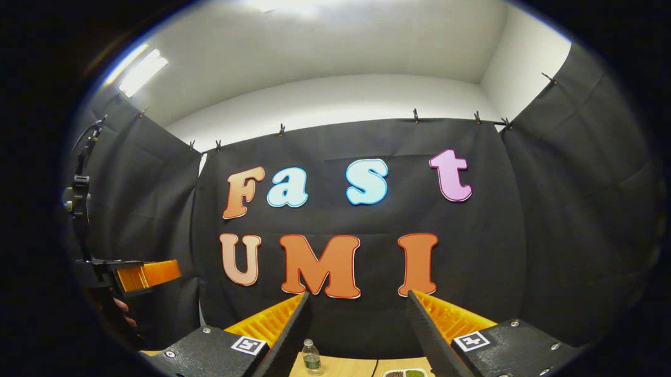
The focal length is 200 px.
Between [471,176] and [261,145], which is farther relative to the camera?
[261,145]

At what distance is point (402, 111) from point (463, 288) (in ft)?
5.38

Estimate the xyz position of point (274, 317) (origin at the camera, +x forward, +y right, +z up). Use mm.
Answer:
(97, -42, -91)

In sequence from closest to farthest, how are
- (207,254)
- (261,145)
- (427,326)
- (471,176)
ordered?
(427,326), (471,176), (207,254), (261,145)

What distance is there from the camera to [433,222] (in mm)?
649

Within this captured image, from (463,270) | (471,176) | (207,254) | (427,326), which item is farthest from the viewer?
(207,254)

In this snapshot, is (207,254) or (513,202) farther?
(207,254)

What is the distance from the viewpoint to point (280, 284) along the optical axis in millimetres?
693

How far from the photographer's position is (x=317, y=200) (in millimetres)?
789

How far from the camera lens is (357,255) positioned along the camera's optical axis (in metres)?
0.65

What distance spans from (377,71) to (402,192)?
1872 mm

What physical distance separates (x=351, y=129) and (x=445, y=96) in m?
1.41

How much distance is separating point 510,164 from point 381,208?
0.69 metres

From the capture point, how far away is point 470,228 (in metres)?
0.61

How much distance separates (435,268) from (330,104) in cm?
176.3

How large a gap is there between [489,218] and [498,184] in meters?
0.19

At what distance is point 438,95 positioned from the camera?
5.266 ft

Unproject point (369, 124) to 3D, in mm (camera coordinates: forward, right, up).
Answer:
(939, 162, 366)

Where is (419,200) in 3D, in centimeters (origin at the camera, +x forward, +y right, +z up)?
(68.1, 30.5, -4.8)

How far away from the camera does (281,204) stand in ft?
2.71

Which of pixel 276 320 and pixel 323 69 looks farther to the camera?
pixel 323 69

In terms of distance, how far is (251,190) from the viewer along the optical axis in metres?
0.90

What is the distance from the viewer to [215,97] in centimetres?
197.6
